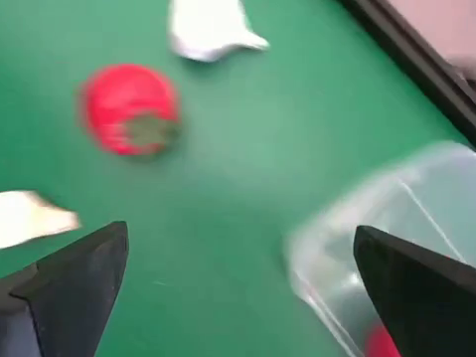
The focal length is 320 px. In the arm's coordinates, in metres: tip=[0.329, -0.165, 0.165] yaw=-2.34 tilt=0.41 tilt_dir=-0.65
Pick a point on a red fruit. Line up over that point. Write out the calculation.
Red fruit: pixel (131, 107)
Where the gripper would land: (237, 211)
Offset right in the image ≈ -0.072 m
Offset up in the image ≈ 0.073 m
Image right, in the arm's axes = (cos(yaw), sin(yaw)) = (cos(-2.34), sin(-2.34)) = (-0.696, -0.718)
Image up, in the arm's axes = (-sin(yaw), cos(yaw)) = (0.718, -0.696)
Move = offset right × image right + offset up × image up = -0.072 × (-0.696, -0.718) + 0.073 × (0.718, -0.696) = (0.103, 0.001) m
Target = tip + move = (0.329, -0.165) + (0.103, 0.001) = (0.432, -0.164) m
Length of the move = √(0.103² + 0.001²) = 0.103 m
Lined up to begin with (within 0.02 m)? 0.103 ≥ 0.02, so no
